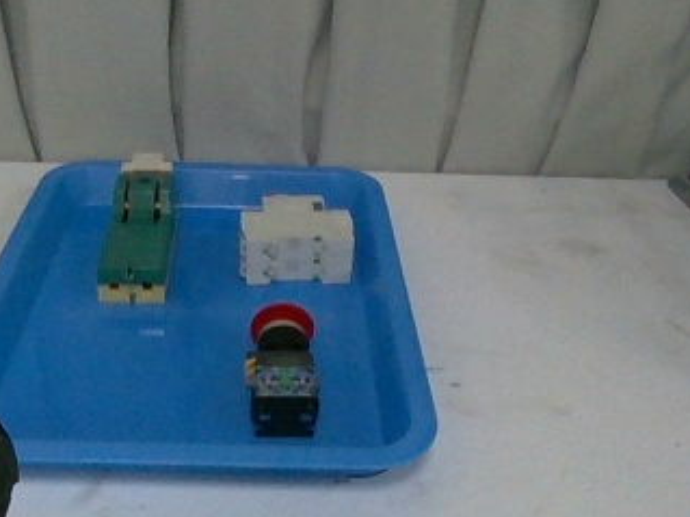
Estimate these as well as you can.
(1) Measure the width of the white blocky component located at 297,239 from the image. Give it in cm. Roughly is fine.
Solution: 7 cm
